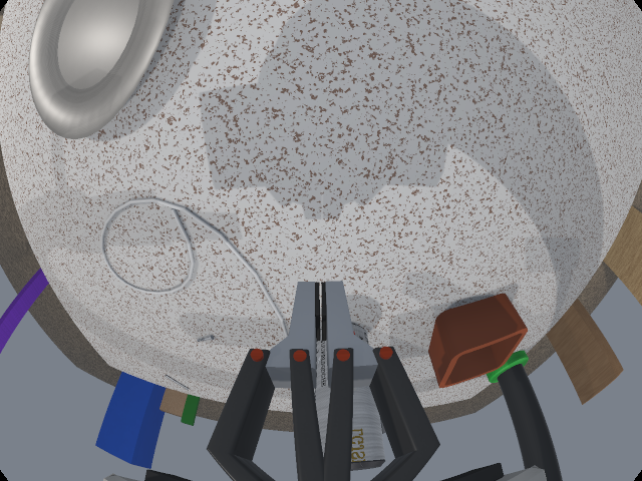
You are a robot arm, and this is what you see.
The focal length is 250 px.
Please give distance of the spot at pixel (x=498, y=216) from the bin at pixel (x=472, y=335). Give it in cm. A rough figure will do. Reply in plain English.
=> approx 11 centimeters
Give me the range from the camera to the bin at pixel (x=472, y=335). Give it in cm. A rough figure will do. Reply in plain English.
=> It's 19 centimeters away.
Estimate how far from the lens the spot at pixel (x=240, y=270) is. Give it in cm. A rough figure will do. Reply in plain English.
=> 19 centimeters, roughly.
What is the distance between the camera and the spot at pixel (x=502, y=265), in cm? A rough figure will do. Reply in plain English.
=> 19 centimeters.
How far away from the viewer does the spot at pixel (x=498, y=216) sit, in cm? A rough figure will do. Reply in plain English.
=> It's 16 centimeters away.
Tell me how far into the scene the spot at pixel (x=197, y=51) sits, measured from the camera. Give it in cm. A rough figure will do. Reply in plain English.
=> Maybe 10 centimeters.
